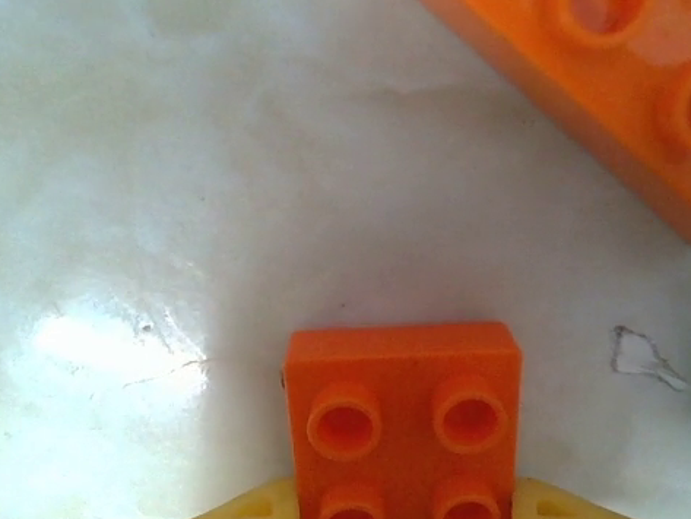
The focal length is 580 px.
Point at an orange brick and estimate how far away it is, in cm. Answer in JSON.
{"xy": [403, 414], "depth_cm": 7.6}
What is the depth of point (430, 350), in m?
0.075
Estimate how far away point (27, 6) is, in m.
0.069
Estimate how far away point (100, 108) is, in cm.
7.4
